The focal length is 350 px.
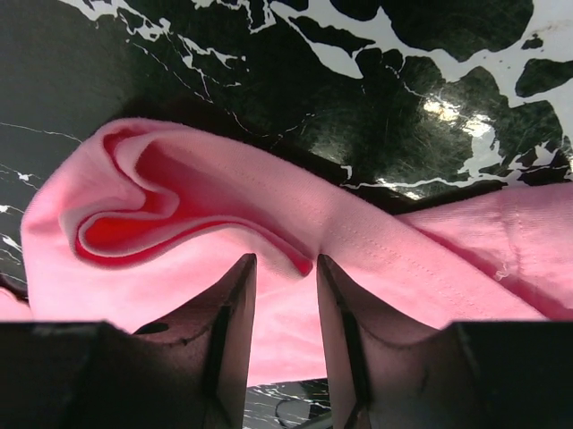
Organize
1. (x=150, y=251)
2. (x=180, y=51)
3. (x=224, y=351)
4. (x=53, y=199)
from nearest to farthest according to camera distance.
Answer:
(x=224, y=351), (x=180, y=51), (x=150, y=251), (x=53, y=199)

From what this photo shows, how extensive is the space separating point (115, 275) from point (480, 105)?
0.200m

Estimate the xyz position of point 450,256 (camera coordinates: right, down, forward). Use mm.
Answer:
(62, 15, 134)

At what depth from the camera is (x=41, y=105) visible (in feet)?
0.431

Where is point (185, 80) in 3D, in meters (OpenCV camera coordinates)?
(-0.033, -0.044, 0.111)

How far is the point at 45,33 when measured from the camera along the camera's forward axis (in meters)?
0.109

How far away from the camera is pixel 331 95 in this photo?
105 millimetres

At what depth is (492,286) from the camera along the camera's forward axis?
137mm

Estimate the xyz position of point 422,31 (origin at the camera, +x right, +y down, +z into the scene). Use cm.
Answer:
(3.3, -4.7, 8.7)

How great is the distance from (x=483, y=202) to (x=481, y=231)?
12 millimetres

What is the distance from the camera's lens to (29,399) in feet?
0.099

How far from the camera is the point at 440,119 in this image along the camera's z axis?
0.339 feet

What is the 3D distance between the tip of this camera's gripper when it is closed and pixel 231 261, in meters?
0.034

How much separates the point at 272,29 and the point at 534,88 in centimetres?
7.2

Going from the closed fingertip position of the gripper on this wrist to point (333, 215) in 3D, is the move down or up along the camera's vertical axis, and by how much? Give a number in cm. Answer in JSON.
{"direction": "up", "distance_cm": 2.0}

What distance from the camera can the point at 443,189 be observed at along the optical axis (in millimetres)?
123

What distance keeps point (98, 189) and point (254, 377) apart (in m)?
0.213

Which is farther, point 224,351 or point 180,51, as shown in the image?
point 180,51

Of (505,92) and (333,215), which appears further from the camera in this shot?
(333,215)

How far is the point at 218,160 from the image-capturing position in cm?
12.5

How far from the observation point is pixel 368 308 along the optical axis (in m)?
0.089

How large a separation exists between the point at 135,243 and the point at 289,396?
0.946 feet

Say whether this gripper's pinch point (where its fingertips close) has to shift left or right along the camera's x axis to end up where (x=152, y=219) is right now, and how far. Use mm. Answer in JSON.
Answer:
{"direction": "left", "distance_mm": 52}

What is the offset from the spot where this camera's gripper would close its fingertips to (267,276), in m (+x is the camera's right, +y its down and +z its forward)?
(-0.009, 0.008, 0.015)

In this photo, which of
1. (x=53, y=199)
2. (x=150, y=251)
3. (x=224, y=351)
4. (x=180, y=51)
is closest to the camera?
(x=224, y=351)

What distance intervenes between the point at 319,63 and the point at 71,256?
0.545 feet

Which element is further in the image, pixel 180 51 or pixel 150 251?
pixel 150 251
